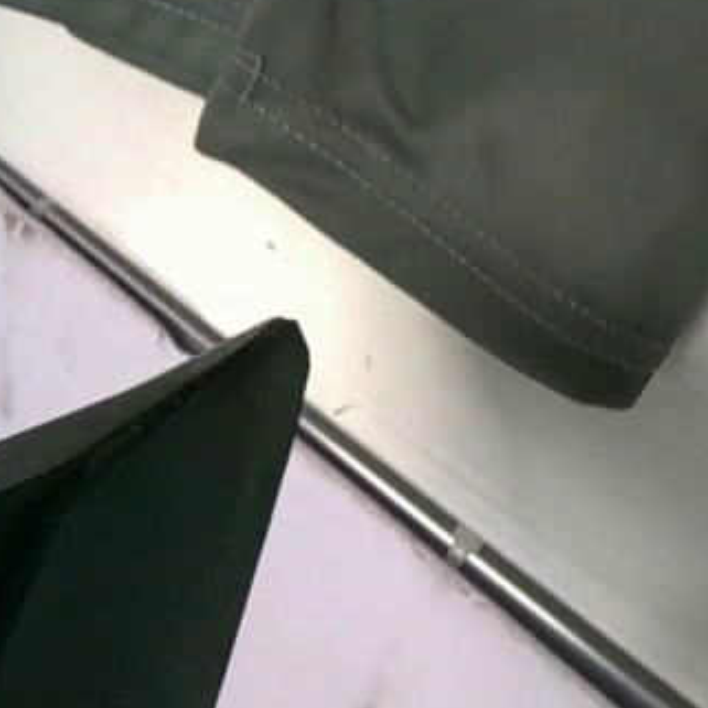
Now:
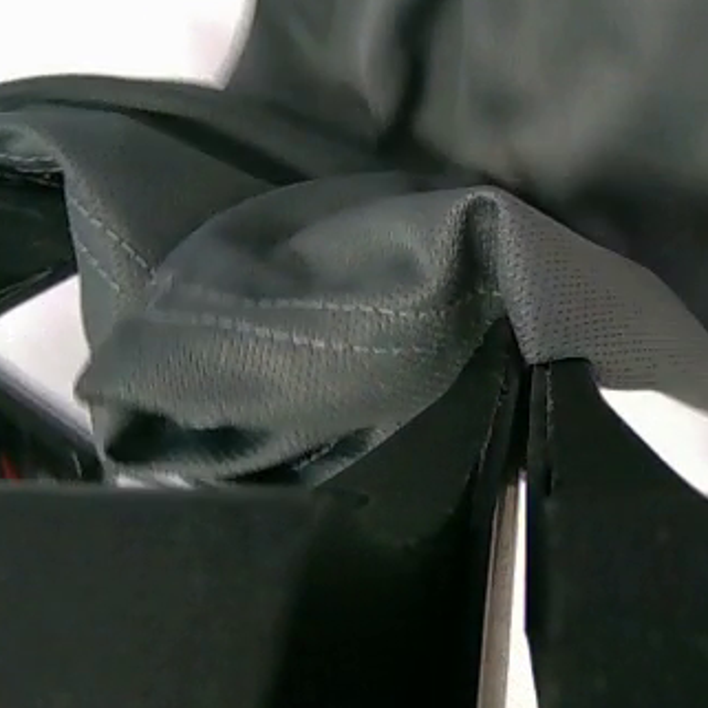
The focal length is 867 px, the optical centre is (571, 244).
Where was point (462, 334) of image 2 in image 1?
moved
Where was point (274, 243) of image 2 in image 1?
moved
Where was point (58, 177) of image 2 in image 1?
moved
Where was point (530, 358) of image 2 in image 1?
on the gripper
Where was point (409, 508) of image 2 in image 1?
on the gripper
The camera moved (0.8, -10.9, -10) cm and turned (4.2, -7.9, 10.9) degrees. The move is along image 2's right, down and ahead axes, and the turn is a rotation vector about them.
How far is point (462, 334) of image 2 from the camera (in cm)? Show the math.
Match in image 1: it moved, so can't triangulate
Estimated depth ≈ 13.6 cm
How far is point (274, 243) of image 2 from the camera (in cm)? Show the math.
Match in image 1: it moved, so can't triangulate
Estimated depth ≈ 14.8 cm
